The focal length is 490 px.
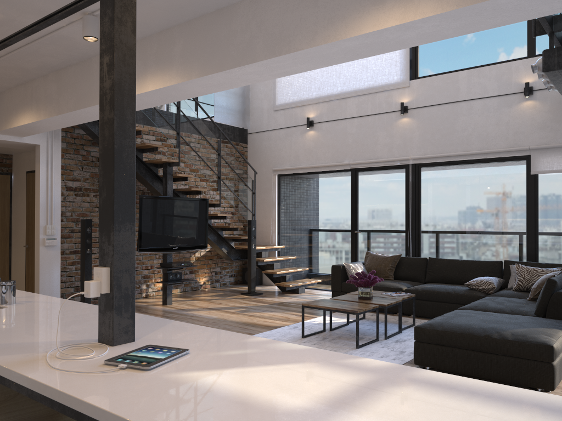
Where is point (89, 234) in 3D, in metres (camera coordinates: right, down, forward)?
(-2.49, 0.22, 6.33)

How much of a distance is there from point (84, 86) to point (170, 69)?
1.24 meters

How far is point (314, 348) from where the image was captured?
1.79 metres

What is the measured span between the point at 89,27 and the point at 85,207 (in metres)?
3.74

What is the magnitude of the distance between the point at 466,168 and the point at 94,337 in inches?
239

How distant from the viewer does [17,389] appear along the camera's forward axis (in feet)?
5.03

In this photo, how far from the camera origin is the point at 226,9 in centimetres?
336

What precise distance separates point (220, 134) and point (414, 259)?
3370 millimetres

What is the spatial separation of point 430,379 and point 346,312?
10.3ft

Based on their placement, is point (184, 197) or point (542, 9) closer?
point (542, 9)

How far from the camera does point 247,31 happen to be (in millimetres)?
3240

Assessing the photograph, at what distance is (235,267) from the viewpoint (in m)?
9.05

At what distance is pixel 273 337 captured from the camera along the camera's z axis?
491 cm

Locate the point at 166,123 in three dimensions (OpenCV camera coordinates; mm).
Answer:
(-1555, -1291, 6612)

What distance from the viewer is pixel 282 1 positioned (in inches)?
120

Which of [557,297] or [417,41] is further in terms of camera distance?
[557,297]

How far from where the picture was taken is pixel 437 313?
5772mm

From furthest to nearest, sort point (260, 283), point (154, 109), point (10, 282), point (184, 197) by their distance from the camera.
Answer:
point (260, 283) > point (184, 197) > point (154, 109) > point (10, 282)

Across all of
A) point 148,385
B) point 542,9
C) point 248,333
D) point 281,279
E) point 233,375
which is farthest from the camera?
point 281,279

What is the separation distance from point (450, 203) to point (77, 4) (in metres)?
5.96

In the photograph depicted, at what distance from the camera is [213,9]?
341cm

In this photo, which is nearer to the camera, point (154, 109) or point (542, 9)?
point (542, 9)

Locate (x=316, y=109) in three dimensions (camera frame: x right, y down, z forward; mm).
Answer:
(617, -1866, 8350)
